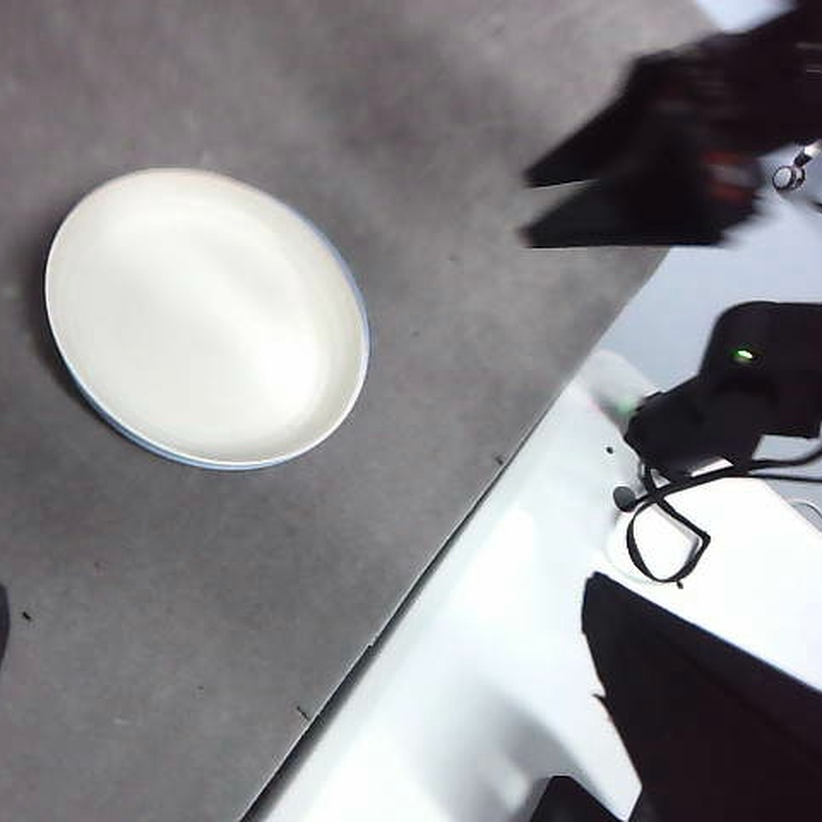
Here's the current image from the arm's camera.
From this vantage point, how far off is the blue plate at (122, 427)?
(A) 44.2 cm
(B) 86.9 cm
(A)
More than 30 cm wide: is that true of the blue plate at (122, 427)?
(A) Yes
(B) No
(B)
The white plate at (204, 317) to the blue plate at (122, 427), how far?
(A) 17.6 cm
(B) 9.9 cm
(B)
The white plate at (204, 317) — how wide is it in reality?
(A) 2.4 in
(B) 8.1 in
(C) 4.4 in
(B)
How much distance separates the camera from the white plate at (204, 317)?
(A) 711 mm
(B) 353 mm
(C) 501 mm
(C)
